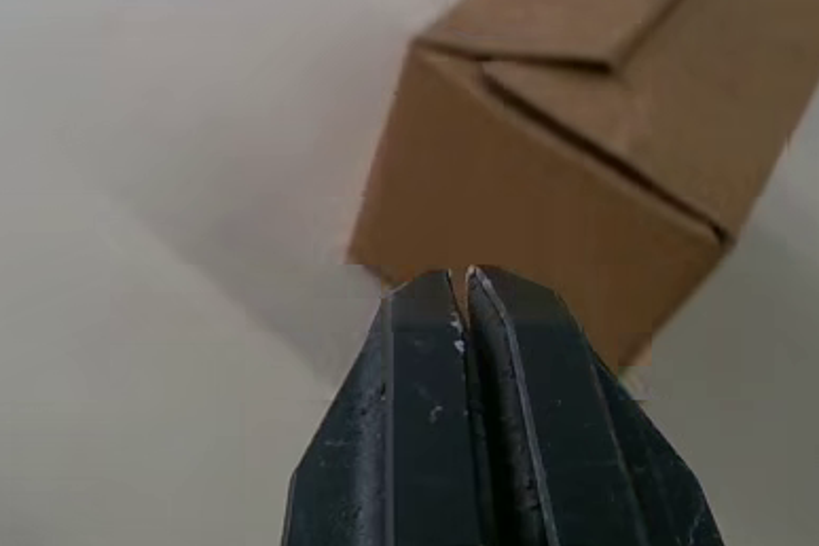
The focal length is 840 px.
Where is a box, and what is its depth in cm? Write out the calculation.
Location: (595, 115)
Opposite edges: (428, 31), (751, 203)
Apparent size = √((751 − 428)² + (203 − 31)²) = 366 px
Physical size ≈ 6.5 cm
Depth = focal length × physical size ÷ apparent size = 840 × 6.5 ÷ 366 = 14.9 cm
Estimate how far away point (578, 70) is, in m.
0.157
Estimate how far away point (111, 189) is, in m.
0.197
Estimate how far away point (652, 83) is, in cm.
16.1
